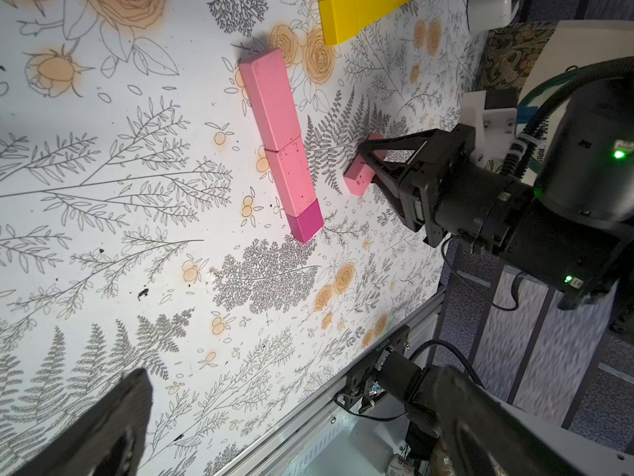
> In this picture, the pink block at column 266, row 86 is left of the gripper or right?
The pink block at column 266, row 86 is positioned to the gripper's left.
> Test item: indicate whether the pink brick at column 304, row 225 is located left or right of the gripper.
From the hand's current position, the pink brick at column 304, row 225 is to the right.
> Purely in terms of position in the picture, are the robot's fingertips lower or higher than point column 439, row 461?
The robot's fingertips are higher in the picture.
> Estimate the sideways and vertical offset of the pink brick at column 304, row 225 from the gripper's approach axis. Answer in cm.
To line the gripper up with the pink brick at column 304, row 225 in its own frame, it should move 1.4cm to the right and 4.0cm down.
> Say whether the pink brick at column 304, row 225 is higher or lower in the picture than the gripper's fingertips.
In the picture, the pink brick at column 304, row 225 appears higher than the gripper's fingertips.
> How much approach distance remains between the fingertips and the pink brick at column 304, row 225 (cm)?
For the fingertips to be even with the pink brick at column 304, row 225, the arm must advance 16.9cm.
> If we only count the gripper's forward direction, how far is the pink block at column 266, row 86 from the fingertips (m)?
Looking down the gripper's axis, the fingertips are behind the pink block at column 266, row 86 by 0.151m.
